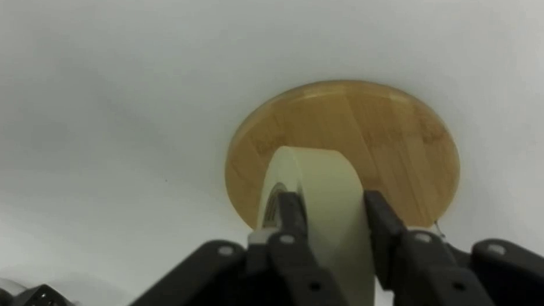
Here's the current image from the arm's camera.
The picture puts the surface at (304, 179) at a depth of 17.4 cm.
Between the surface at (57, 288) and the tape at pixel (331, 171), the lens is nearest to the tape at pixel (331, 171).
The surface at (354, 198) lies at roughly 16.9 cm from the camera.
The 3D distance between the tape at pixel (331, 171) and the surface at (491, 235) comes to 23.2 cm.
